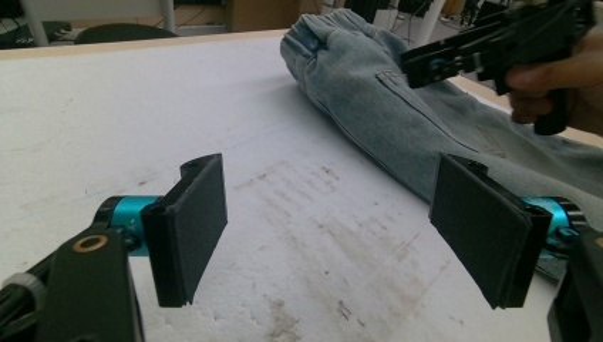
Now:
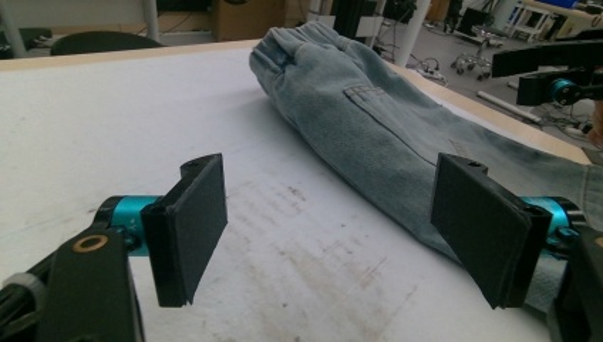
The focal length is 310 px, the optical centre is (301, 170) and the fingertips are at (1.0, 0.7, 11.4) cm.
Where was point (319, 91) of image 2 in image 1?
[352, 75]
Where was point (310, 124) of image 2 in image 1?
[342, 107]
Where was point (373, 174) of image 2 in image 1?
[405, 155]
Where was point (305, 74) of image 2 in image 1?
[337, 59]
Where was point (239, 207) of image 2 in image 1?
[277, 184]
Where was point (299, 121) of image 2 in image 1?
[330, 105]
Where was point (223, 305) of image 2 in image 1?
[270, 270]
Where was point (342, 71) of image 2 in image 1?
[372, 57]
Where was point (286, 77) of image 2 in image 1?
[318, 62]
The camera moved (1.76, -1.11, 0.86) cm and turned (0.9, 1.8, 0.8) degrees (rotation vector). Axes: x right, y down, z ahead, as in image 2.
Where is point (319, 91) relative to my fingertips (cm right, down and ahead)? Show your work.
In image 1: (352, 75)
Lens distortion: small
Corrected for the turn = (352, 75) rotated by (-0.9, -1.8, -0.8) degrees = (341, 80)
Parallax in x = 341 - 319 = 22 px
Pixels from centre = 341 - 301 = 40 px
Depth = (focal length · move right - pixels from centre · move ahead) / parallax = (310 · 1.76 - 40 · 0.86) / 22 = (545.6 - 34.4) / 22 = 511.2 / 22 = 23.2 cm
Right of the camera = (x - centre x) · depth / focal length = (319 - 301) · 23.2 / 310 = 1.3 cm
Down from the camera = (y - centre y) · depth / focal length = (91 - 170) · 23.2 / 310 = -5.9 cm
From the fingertips = (right, down, depth) - fingertips = (1.3, -5.9, 23.2) - (1.0, 0.7, 11.4) = (0.3, -6.6, 11.8) cm
Between the fingers? no
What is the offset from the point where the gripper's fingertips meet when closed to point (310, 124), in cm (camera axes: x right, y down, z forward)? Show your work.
In image 1: (342, 107)
Lens distortion: small
Corrected for the turn = (342, 107) rotated by (-0.9, -1.8, -0.8) degrees = (331, 112)
Parallax in x = 331 - 310 = 21 px
Pixels from centre = 331 - 301 = 30 px
Depth = (focal length · move right - pixels from centre · move ahead) / parallax = (310 · 1.76 - 30 · 0.86) / 21 = (545.6 - 25.8) / 21 = 519.8 / 21 = 24.8 cm
Right of the camera = (x - centre x) · depth / focal length = (310 - 301) · 24.8 / 310 = 0.7 cm
Down from the camera = (y - centre y) · depth / focal length = (124 - 170) · 24.8 / 310 = -3.7 cm
From the fingertips = (right, down, depth) - fingertips = (0.7, -3.7, 24.8) - (1.0, 0.7, 11.4) = (-0.3, -4.4, 13.4) cm
Between the fingers? no
